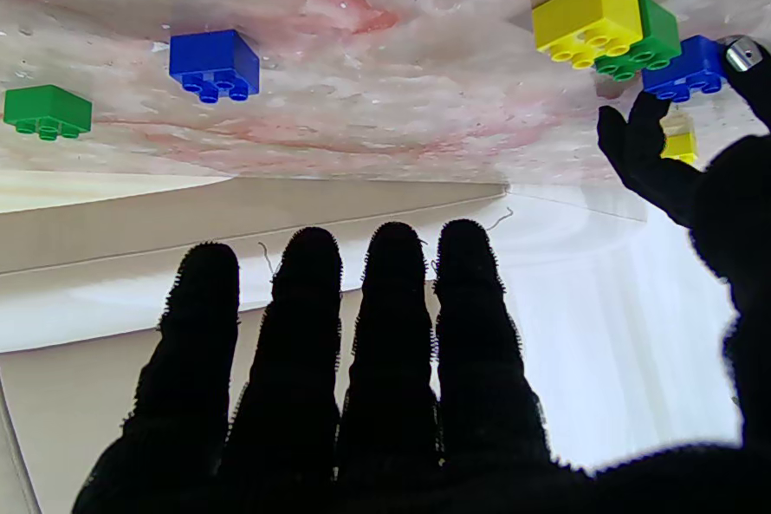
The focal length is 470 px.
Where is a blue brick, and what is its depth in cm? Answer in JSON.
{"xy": [215, 61], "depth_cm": 21.4}
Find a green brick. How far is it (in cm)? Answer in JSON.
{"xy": [49, 112], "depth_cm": 26.6}
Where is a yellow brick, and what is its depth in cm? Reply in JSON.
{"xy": [588, 21], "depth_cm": 18.9}
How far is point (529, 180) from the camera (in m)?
0.62
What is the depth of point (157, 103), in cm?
30.3
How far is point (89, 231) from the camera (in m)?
0.47
